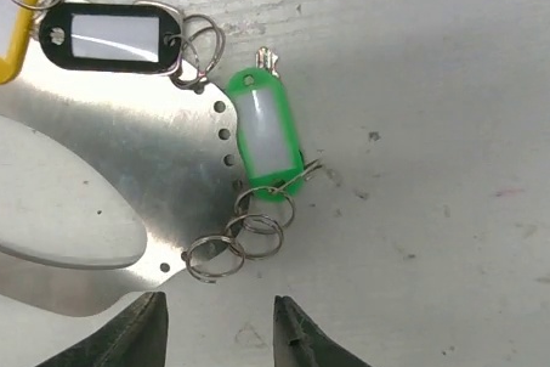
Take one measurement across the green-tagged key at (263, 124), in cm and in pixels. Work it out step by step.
Physical size ≈ 4.3 cm
Edges: (250, 68), (279, 186)
Size in pixels = √((279 - 250)² + (186 - 68)²) = 122 px
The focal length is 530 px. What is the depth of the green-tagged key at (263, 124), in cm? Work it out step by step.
Distance = focal length · physical size / size in pixels = 530 · 4.3 / 122 = 18.7 cm
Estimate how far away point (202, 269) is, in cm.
21.3
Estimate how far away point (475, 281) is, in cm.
20.9
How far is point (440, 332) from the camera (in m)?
0.217
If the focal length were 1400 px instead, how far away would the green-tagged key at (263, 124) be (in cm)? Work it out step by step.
Distance = focal length · physical size / size in pixels = 1400 · 4.3 / 122 = 49.3 cm
